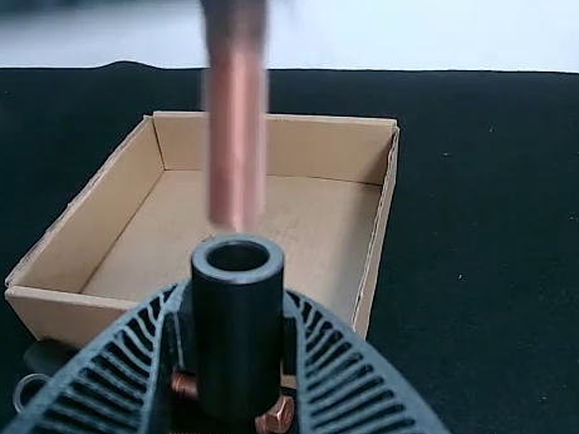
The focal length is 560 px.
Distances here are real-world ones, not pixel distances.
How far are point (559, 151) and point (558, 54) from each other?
0.120 m

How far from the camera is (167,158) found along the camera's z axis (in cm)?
36.2

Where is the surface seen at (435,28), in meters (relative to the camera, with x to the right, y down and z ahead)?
(0.111, -0.144, 0.434)

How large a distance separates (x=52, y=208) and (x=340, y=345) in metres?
0.294

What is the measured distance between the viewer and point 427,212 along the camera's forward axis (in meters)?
0.314

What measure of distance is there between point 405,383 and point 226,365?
3.9 cm

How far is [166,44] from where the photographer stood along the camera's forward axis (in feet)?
1.614

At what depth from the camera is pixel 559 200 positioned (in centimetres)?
31.1

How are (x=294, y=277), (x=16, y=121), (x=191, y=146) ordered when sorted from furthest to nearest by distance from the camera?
(x=16, y=121)
(x=191, y=146)
(x=294, y=277)

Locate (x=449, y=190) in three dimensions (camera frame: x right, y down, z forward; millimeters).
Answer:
(91, -15, 327)

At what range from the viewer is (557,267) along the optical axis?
0.275m

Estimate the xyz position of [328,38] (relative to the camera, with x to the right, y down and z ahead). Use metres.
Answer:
(0.031, -0.144, 0.456)

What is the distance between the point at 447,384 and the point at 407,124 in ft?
0.649

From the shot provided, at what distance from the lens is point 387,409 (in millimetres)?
92

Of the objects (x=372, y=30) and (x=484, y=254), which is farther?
(x=372, y=30)

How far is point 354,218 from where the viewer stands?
314mm

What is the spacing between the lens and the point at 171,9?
0.474 m

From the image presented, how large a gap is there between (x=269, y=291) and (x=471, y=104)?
0.321 m

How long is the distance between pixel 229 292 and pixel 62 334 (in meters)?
0.173

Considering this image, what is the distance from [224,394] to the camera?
0.401ft

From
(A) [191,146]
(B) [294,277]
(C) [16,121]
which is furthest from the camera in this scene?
(C) [16,121]

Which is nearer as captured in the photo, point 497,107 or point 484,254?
point 484,254

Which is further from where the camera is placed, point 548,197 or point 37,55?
point 37,55
